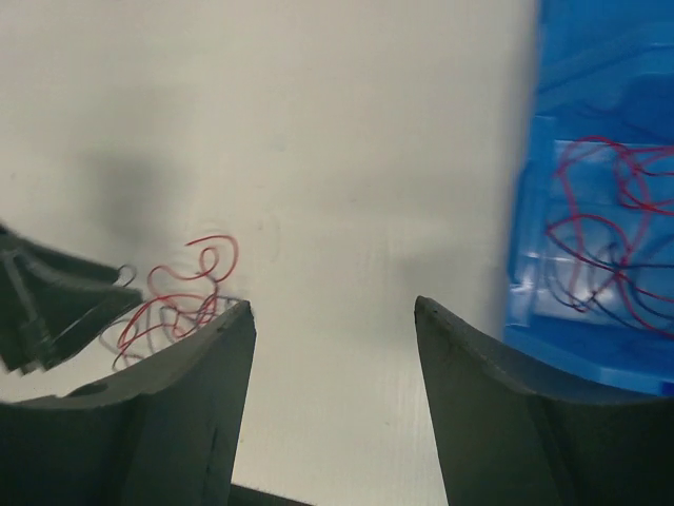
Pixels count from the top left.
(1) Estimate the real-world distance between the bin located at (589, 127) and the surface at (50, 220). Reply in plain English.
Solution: About 48.7 centimetres.
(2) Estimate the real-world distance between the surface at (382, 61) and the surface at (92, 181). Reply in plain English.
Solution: About 30.2 centimetres.
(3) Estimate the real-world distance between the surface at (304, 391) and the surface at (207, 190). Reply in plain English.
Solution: About 19.5 centimetres.
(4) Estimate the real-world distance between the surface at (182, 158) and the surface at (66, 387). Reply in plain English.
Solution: About 26.8 centimetres.
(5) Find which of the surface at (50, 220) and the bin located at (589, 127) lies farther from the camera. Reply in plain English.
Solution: Farther: the surface at (50, 220)
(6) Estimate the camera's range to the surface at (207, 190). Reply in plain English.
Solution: Roughly 36.7 centimetres from the viewpoint.
